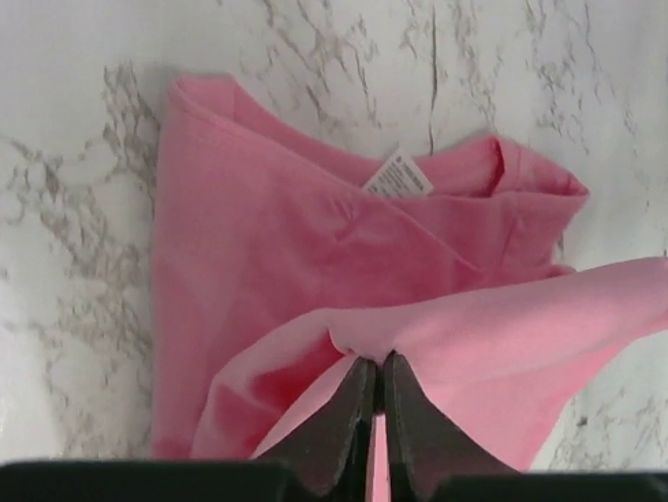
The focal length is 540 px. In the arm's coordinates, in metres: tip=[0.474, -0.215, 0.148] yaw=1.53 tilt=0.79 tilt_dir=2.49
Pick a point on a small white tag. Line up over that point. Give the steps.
Small white tag: pixel (399, 178)
Where the gripper would land: (249, 278)
Error right in the image ≈ 0.084 m
Error up in the image ≈ 0.044 m
Image right, in the arm's axes = (cos(yaw), sin(yaw)) = (cos(1.53), sin(1.53)) = (0.041, 0.999)
Image up, in the arm's axes = (-sin(yaw), cos(yaw)) = (-0.999, 0.041)
Move = error right * image right + error up * image up = 0.084 * (0.041, 0.999) + 0.044 * (-0.999, 0.041) = (-0.041, 0.086) m
Goal = tip + move = (0.474, -0.215) + (-0.041, 0.086) = (0.433, -0.129) m
Distance to move = sqrt((-0.041)^2 + 0.086^2) = 0.095 m
Lined up to begin with (within 0.02 m)? 0.095 >= 0.02, so no
